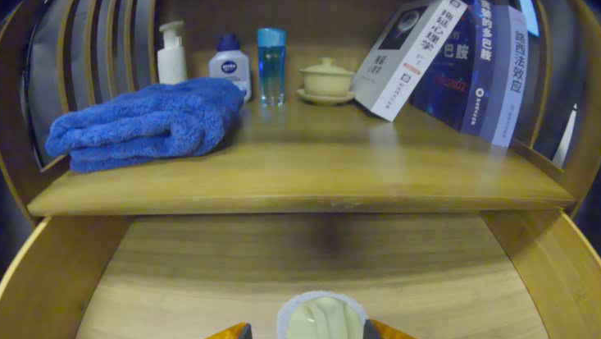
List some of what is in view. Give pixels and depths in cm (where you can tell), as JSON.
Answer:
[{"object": "lidded cream cup", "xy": [327, 80], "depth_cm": 35.6}, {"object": "blue bottle", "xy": [271, 66], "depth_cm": 36.4}, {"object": "small white bottle", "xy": [230, 67], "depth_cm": 37.1}, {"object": "wooden drawer", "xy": [50, 289]}, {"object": "white pump bottle", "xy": [171, 55], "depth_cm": 34.7}, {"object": "folded blue towel", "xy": [147, 125], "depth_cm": 18.2}]

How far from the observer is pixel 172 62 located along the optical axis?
0.354 m

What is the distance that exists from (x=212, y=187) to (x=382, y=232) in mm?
211

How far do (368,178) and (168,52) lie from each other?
37.1cm

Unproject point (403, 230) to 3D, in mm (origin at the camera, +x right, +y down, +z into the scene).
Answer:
(125, 79, 298)

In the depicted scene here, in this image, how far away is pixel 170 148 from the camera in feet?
0.651

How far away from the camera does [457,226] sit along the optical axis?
0.994 ft

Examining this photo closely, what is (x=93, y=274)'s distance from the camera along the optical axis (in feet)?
0.675

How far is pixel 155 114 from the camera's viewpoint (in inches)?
7.25

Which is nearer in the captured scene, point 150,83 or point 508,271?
point 508,271

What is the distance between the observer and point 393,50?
32.4 centimetres

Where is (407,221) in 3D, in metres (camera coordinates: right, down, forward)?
(0.135, 0.070, 0.314)

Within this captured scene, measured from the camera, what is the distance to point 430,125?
33.3 centimetres

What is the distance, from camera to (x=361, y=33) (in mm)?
416

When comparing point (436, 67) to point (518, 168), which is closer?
point (518, 168)

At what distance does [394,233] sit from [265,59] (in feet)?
1.048

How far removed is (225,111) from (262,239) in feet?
0.527

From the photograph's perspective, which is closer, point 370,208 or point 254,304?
point 370,208
